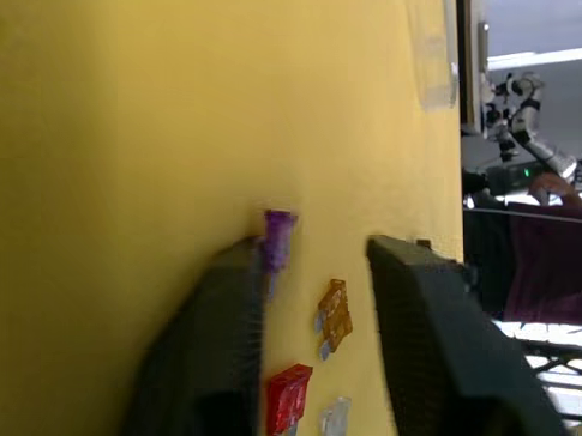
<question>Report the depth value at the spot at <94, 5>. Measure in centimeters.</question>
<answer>Estimated at 6.2 cm.</answer>
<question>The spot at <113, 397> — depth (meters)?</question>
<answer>It's 0.063 m away.</answer>
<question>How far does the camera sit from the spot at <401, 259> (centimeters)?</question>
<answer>Around 8.3 cm.</answer>
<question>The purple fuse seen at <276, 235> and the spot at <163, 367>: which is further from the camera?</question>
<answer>The purple fuse seen at <276, 235> sits farther back.</answer>
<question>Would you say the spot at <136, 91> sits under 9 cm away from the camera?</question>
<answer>yes</answer>
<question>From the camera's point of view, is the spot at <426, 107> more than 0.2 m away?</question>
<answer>yes</answer>
